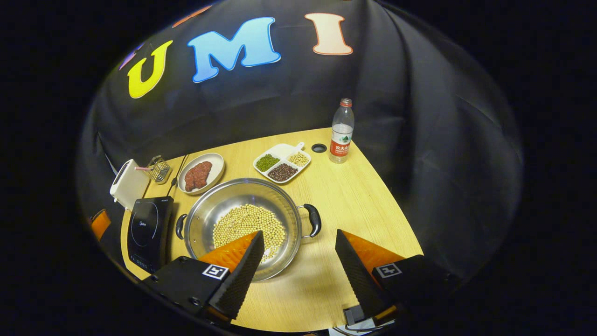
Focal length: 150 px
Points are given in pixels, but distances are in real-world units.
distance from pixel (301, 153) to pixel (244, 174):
20.6 cm
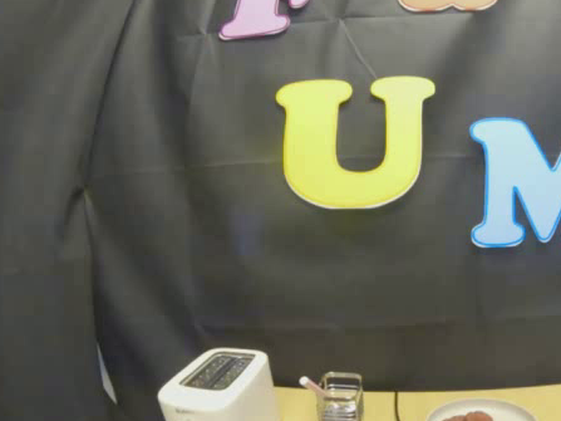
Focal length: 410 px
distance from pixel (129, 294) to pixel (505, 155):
99.7 cm
